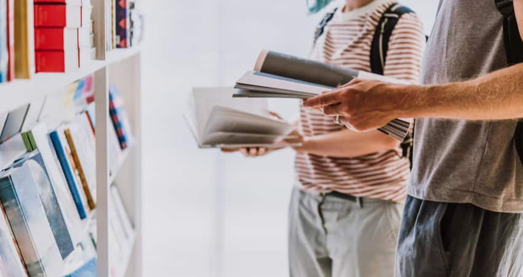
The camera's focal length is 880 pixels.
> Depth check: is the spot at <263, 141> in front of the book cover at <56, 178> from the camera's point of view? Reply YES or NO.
NO
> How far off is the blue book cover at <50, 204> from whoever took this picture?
169.7 cm
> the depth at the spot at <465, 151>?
163.7 cm
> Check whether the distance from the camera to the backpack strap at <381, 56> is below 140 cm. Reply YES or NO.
NO
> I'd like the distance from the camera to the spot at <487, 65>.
159.8 cm
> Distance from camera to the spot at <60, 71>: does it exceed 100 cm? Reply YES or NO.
YES
